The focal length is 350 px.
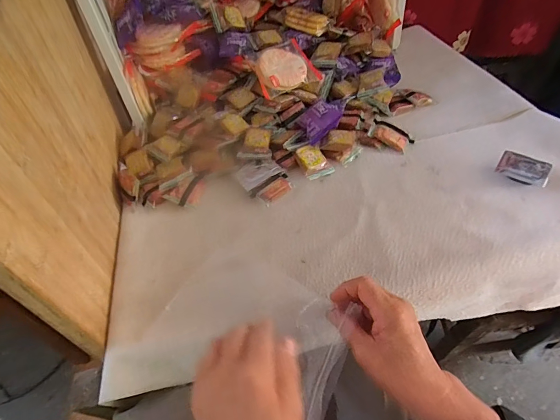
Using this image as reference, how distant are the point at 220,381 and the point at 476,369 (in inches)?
30.39

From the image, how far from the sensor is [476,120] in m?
0.577

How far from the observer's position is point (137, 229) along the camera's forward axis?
1.579 ft

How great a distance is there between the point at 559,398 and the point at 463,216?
0.648 meters

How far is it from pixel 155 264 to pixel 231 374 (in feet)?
0.709

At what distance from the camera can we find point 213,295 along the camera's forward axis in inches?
16.14

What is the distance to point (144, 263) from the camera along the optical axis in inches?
17.55

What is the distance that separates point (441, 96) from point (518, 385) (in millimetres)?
678

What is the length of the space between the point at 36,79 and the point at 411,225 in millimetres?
450

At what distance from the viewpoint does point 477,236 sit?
43.7 centimetres

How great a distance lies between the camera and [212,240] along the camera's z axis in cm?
46.4

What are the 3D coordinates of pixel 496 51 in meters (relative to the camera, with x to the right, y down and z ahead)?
(0.569, -0.416, 0.926)

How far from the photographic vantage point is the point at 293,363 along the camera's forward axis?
0.970ft

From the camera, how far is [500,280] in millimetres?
426

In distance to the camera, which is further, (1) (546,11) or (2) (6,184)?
(1) (546,11)

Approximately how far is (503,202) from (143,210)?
0.494 m

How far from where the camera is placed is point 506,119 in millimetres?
568

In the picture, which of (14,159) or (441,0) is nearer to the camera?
(14,159)

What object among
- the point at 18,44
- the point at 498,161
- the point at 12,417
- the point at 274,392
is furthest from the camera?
the point at 12,417

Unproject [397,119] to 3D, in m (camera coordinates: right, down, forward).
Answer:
(0.196, -0.151, 0.590)

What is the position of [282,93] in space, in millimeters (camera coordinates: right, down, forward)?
(4, -190, 574)

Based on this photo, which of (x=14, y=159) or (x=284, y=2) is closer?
(x=14, y=159)

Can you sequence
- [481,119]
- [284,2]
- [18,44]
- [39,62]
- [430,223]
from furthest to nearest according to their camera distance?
[284,2]
[481,119]
[430,223]
[39,62]
[18,44]
